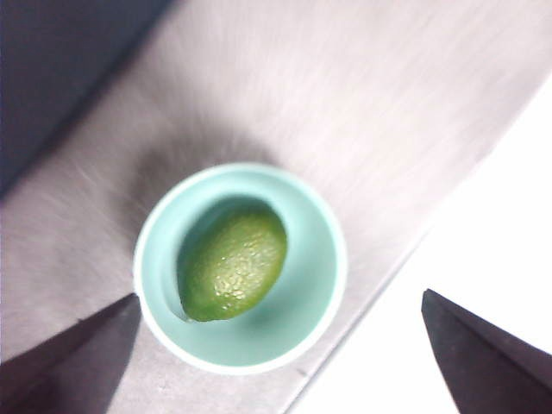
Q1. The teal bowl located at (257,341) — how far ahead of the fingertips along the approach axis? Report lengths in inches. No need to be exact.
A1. 4

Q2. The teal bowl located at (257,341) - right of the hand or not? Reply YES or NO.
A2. NO

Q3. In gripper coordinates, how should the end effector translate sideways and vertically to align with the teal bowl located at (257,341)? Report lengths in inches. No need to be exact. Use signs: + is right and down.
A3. -1, 4

